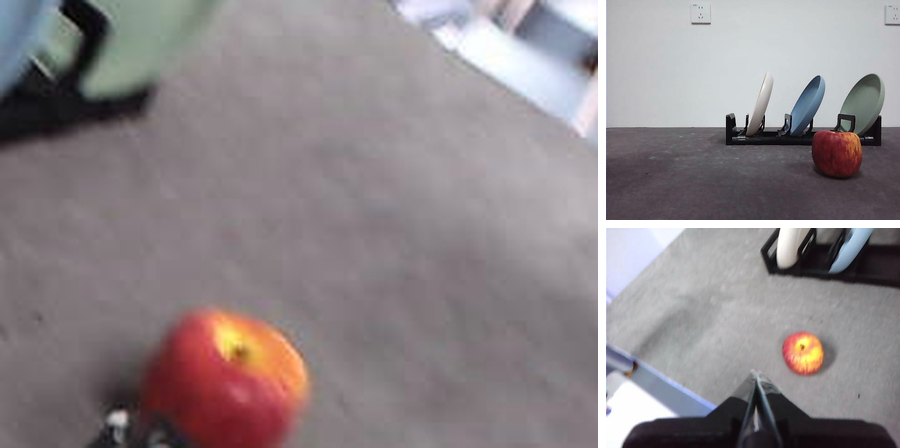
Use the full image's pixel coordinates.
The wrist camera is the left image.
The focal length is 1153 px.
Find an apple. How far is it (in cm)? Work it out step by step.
Position in the image: (225, 390)
Endpoints: (165, 334), (289, 433)
Size in pixels = √((289 - 165)² + (433 - 334)²) = 159 px
Actual size ≈ 6.8 cm
Depth = focal length × actual size / size in pixels = 1153 × 6.8 / 159 = 49.3 cm
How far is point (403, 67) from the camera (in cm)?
98.0
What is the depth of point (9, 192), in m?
0.644
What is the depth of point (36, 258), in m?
0.607
